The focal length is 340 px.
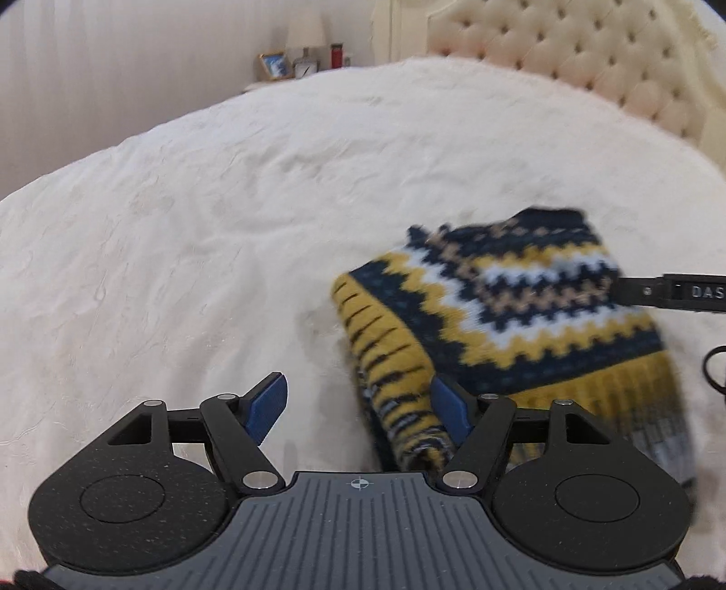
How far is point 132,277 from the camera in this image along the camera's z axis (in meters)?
0.228

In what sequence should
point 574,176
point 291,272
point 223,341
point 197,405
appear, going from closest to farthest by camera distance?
point 197,405, point 223,341, point 291,272, point 574,176

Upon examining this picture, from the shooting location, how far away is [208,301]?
0.716 ft

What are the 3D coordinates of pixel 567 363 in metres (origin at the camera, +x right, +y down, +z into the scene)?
(0.114, 0.032, 0.156)

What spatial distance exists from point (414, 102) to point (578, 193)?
33.7cm

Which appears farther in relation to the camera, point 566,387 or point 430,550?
point 566,387

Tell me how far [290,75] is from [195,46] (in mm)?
448

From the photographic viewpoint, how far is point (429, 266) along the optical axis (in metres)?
0.208

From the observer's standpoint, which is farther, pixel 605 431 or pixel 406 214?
pixel 406 214

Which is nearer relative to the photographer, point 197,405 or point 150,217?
point 197,405

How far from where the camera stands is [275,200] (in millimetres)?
300

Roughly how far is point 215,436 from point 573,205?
0.442 meters

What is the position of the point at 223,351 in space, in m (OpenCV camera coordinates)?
(-0.083, 0.028, 0.196)

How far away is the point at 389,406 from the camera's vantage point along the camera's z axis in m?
0.146

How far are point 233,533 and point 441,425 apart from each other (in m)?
0.099

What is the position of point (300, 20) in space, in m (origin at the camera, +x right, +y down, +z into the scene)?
(-0.241, -1.204, 1.031)

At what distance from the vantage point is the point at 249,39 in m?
0.936

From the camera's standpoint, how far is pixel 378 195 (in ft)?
1.045

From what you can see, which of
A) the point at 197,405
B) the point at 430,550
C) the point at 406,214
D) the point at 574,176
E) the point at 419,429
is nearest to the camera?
the point at 430,550

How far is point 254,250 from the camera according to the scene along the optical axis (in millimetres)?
253

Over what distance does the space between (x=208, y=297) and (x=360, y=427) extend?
137 millimetres

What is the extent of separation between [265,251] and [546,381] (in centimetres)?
21.4

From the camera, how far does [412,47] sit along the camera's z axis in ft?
3.548
